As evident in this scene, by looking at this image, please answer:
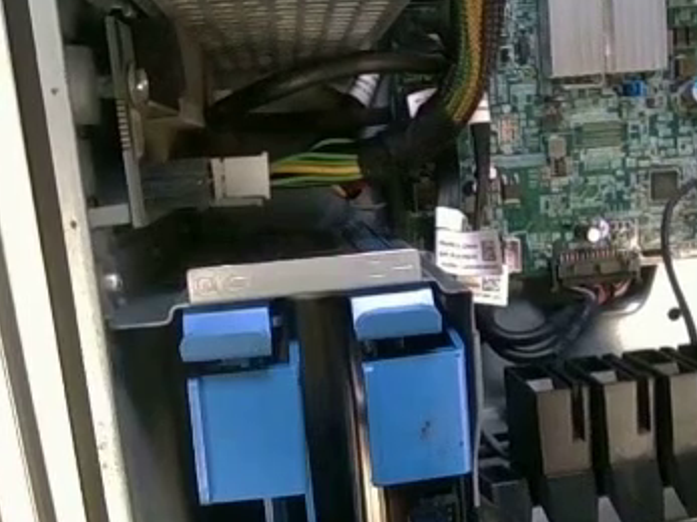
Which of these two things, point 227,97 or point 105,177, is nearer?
point 105,177

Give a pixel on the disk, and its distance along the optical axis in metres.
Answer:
(416, 404), 0.157 metres

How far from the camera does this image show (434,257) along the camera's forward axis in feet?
0.767

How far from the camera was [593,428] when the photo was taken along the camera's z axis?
23.1cm

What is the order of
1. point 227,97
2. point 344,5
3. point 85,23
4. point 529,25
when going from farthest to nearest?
point 529,25, point 227,97, point 344,5, point 85,23

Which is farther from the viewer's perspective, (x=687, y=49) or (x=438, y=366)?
(x=687, y=49)

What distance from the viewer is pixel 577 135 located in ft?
0.961

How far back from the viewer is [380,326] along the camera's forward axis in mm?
150

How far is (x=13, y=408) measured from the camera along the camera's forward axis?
0.315 m

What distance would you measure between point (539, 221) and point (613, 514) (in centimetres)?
11.4

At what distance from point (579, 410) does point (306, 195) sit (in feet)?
0.335

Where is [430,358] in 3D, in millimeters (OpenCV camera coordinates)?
(17, 19, 156)

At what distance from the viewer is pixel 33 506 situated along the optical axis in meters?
0.322

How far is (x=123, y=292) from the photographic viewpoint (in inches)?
5.99

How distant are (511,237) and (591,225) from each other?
31 millimetres

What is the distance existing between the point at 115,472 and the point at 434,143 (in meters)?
0.124

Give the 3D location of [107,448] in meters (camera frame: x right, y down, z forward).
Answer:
(-0.042, 0.033, 0.139)

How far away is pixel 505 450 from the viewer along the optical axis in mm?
258
